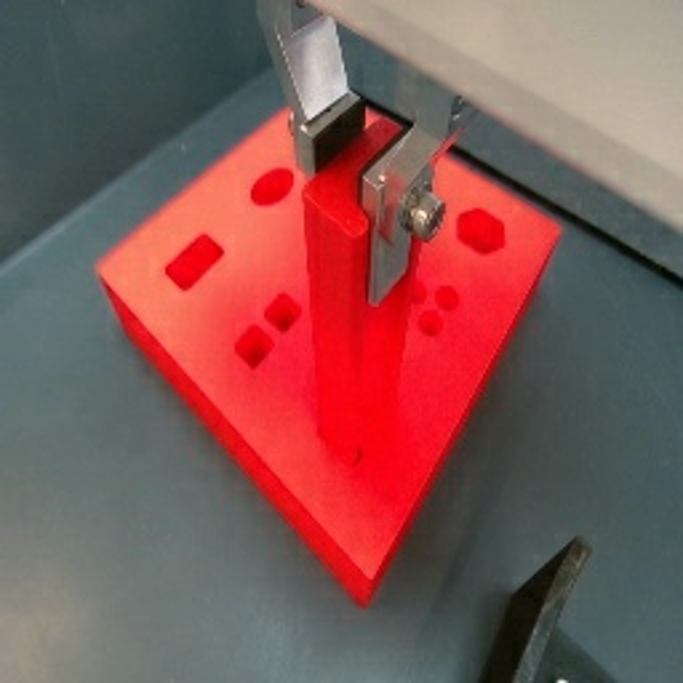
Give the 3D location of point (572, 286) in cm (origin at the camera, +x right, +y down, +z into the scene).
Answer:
(19.2, -3.3, 33.3)

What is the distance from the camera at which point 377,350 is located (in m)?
0.172

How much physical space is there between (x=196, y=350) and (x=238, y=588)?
4.06 inches

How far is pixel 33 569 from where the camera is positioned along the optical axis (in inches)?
9.17

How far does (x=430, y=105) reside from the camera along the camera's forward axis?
10.3cm

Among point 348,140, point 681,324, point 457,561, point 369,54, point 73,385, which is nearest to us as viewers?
point 348,140

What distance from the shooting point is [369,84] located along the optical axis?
443 mm

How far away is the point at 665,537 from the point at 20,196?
1.624ft

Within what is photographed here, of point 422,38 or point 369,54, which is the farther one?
point 369,54

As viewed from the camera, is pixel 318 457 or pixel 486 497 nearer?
pixel 318 457

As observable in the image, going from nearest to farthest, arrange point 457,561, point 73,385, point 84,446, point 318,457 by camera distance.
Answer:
point 318,457 → point 457,561 → point 84,446 → point 73,385

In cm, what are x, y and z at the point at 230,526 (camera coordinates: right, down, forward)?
(-6.1, 8.2, 24.5)

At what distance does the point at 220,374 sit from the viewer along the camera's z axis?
0.233m

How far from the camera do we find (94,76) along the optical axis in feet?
1.161

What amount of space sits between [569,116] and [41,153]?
1.319ft

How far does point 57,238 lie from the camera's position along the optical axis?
357 mm

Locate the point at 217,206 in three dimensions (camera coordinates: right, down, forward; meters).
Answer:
(-0.083, -0.072, 0.297)

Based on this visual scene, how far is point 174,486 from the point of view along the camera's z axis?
0.256 m

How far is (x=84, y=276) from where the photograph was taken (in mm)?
337

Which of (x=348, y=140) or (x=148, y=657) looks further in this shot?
(x=148, y=657)

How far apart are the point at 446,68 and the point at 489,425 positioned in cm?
23.1

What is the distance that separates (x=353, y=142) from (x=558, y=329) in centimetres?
24.3

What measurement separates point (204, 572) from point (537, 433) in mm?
218
